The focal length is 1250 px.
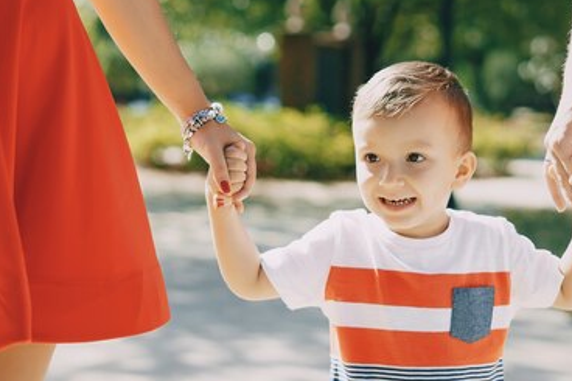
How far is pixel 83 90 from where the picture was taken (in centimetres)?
221

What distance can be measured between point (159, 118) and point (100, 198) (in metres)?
17.4

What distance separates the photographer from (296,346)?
5848 mm

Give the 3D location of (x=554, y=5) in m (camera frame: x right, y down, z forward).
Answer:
(6.15, -4.24, 28.56)

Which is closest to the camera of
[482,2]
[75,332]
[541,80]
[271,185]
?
[75,332]

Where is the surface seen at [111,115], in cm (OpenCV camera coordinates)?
(-32, -14, 226)

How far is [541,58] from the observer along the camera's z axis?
53648 millimetres

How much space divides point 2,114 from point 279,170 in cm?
1367

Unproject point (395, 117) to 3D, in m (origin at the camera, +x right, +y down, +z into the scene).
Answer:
(0.21, -0.14, 2.43)

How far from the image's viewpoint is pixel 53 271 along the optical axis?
2.16 m

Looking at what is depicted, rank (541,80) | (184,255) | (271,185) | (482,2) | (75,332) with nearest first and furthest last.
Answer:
(75,332) < (184,255) < (271,185) < (482,2) < (541,80)

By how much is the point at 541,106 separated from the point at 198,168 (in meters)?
47.9

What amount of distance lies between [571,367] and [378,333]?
3302 mm

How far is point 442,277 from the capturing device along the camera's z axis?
95.5 inches

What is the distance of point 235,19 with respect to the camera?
32.9m

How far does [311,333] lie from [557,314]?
59.5 inches

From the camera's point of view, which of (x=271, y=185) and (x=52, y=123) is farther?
(x=271, y=185)

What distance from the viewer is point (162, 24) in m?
2.42

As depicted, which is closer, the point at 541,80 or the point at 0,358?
the point at 0,358

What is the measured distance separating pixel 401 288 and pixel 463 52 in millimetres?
41088

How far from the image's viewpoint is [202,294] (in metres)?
7.18

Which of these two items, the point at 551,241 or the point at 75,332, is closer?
the point at 75,332

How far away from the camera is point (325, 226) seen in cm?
250
